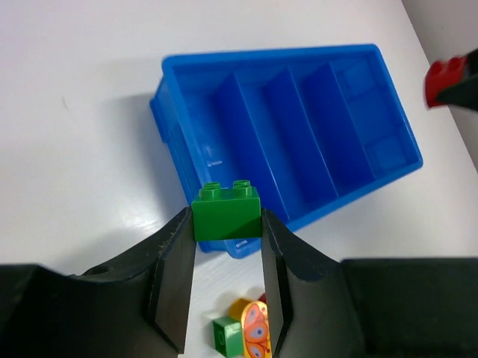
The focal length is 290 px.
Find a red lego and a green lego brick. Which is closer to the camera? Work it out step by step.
Red lego: at (444, 74), depth: about 28.8 cm
Green lego brick: at (226, 214), depth: about 14.0 cm
Compare the depths: 14.0 < 28.8
Closer to the camera: green lego brick
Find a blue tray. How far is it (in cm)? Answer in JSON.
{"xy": [339, 102], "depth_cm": 41.7}
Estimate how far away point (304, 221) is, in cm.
30.0
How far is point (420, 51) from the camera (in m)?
0.673
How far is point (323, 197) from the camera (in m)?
0.377
